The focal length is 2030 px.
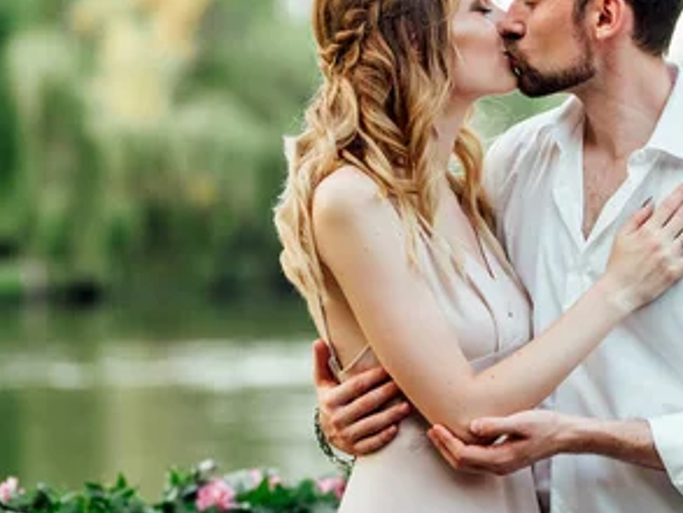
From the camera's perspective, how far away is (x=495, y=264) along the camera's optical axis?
379 centimetres

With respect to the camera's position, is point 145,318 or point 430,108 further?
point 145,318

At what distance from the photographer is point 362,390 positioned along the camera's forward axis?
3616 millimetres

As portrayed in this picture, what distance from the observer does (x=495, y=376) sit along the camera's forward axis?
3449mm

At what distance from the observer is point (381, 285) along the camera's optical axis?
348 cm

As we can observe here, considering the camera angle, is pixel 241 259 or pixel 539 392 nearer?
pixel 539 392

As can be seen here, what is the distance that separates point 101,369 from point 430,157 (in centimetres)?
2001

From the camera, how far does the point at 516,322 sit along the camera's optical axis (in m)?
3.70

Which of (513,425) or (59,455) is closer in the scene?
(513,425)

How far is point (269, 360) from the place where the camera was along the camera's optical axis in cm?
2426

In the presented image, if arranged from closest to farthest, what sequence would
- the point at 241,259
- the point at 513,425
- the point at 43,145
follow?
the point at 513,425 < the point at 43,145 < the point at 241,259

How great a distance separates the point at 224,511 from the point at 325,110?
140 centimetres

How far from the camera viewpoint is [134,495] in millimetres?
4614

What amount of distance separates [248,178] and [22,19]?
30.5 feet

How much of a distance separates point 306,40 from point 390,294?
3587 centimetres

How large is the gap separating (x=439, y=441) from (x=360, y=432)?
171mm

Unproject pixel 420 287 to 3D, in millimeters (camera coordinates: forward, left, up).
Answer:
(3489, -136, -54)

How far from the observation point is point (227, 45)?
39.3m

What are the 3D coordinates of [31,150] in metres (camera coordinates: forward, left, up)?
(28.25, 4.29, 1.47)

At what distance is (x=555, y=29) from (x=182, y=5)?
37111 mm

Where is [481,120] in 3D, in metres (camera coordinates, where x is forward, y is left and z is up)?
(4.19, -0.29, 0.28)

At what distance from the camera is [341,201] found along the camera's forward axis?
3520mm

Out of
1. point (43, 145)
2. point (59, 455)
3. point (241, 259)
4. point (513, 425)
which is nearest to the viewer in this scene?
point (513, 425)
